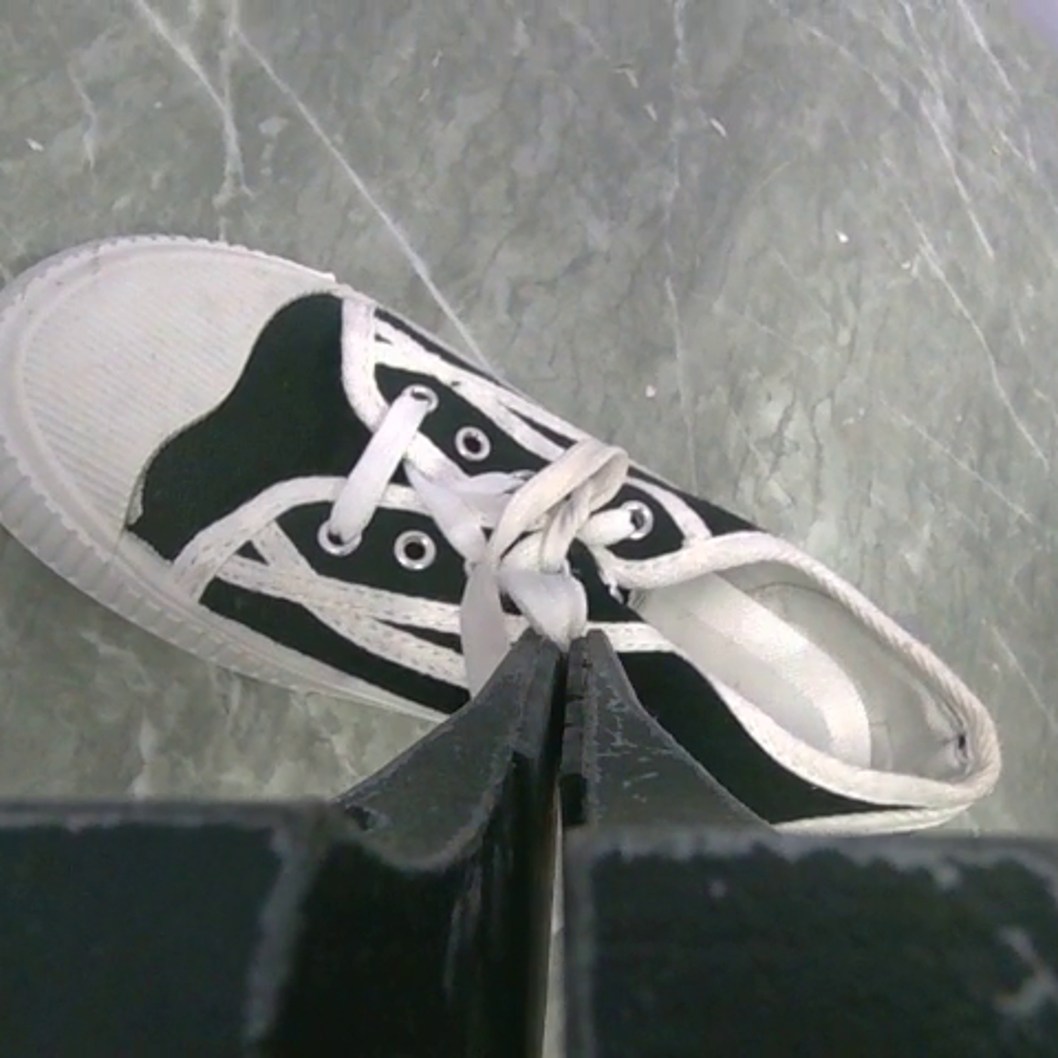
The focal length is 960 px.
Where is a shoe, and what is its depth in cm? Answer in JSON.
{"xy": [243, 452], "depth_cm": 19.7}
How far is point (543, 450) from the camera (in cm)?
22.3
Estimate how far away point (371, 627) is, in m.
0.192
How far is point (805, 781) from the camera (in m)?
0.204
